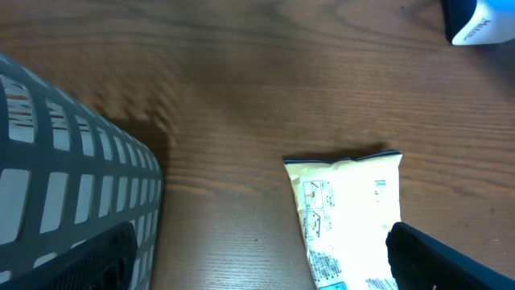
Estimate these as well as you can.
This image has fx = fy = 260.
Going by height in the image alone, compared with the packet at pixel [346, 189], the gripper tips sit lower.
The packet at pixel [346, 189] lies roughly 21.5 centimetres from the fingertips.
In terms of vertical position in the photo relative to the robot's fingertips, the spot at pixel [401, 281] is further down.
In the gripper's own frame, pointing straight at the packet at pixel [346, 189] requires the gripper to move down.
